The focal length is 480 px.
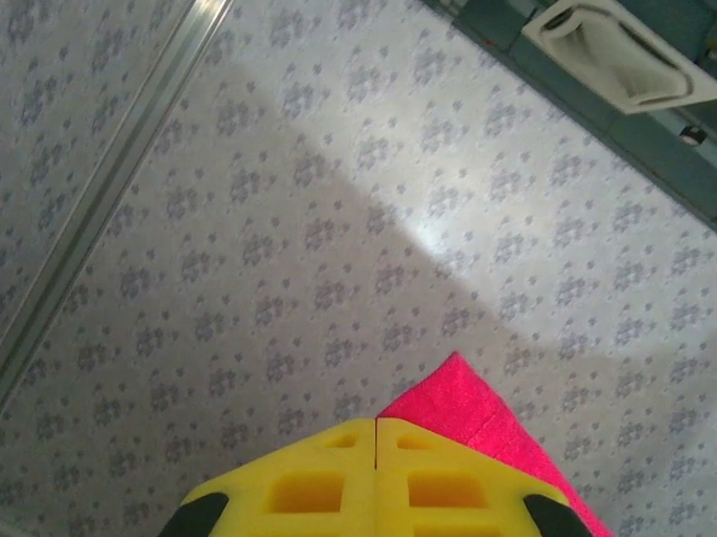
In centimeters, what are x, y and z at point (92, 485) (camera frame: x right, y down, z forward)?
(-40.0, 32.7, 71.4)

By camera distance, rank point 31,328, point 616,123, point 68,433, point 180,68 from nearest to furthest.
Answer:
point 180,68 → point 31,328 → point 68,433 → point 616,123

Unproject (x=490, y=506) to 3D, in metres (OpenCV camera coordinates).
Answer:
(0.017, 0.031, 0.061)

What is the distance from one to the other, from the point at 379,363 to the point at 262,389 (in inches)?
6.84

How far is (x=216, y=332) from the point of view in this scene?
26.27 inches

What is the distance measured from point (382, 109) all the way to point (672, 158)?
773mm

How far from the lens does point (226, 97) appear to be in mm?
599

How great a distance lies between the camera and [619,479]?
75.0 centimetres

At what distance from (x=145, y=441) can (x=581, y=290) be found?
0.676 meters

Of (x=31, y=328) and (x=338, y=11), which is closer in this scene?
(x=338, y=11)

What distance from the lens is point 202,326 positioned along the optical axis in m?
0.665

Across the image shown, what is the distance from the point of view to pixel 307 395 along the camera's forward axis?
0.695m

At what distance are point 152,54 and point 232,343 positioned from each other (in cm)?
38.1

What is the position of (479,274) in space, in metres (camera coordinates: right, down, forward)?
(0.171, 0.008, 0.665)

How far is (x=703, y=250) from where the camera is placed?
0.671 m

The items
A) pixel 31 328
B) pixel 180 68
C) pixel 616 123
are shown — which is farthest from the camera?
pixel 616 123

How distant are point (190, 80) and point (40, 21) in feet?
0.559

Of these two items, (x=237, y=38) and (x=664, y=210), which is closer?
(x=237, y=38)

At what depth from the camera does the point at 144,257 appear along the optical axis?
25.21 inches

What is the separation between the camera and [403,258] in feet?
2.148

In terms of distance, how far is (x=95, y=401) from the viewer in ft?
2.243

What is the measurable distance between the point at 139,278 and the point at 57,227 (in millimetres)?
115

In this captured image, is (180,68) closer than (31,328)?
Yes
